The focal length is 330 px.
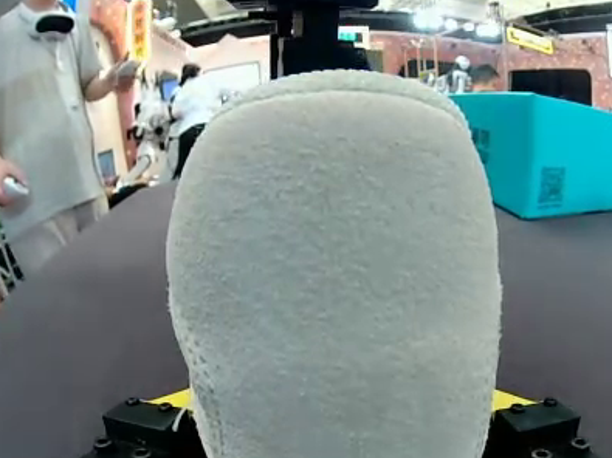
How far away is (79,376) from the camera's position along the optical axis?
157 millimetres

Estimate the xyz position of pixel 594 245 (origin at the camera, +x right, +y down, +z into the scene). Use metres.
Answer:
(0.281, 0.006, 0.229)

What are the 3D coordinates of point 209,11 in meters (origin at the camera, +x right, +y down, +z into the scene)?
(-2.073, -4.498, 5.427)

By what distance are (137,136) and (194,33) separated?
3561mm

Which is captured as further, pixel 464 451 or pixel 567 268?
pixel 567 268

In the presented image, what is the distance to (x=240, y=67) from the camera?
605.0cm

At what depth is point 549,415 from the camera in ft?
0.183

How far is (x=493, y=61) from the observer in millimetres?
4814

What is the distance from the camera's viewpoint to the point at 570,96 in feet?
12.776

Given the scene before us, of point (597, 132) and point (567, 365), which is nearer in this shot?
point (567, 365)

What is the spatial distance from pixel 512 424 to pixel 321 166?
2.91 inches

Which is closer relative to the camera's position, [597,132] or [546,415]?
[546,415]

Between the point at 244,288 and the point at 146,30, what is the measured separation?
5530 mm

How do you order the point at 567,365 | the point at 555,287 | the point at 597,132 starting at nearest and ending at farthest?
1. the point at 567,365
2. the point at 555,287
3. the point at 597,132

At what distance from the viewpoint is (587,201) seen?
30.0 cm

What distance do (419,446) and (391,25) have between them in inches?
266.33

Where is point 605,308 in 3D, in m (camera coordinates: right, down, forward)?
(0.200, 0.047, 0.146)

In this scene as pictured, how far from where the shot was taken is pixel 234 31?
5839 mm

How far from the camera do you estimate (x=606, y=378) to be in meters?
0.099

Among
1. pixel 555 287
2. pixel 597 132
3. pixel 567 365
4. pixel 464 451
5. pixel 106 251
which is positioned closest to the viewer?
pixel 464 451

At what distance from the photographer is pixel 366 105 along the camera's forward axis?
5.4cm

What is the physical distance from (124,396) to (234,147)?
16.1 cm

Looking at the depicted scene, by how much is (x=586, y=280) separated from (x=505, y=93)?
0.752ft
